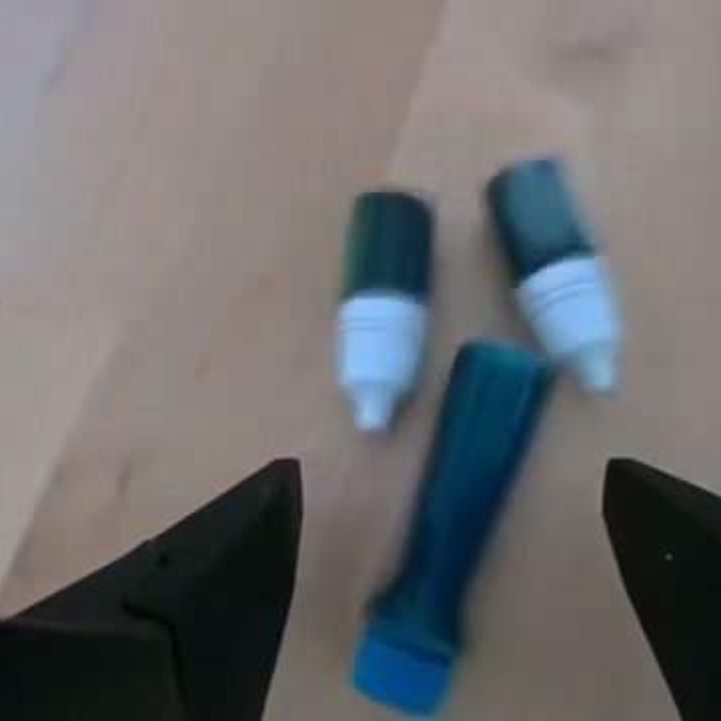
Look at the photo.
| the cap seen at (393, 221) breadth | 0.017m |
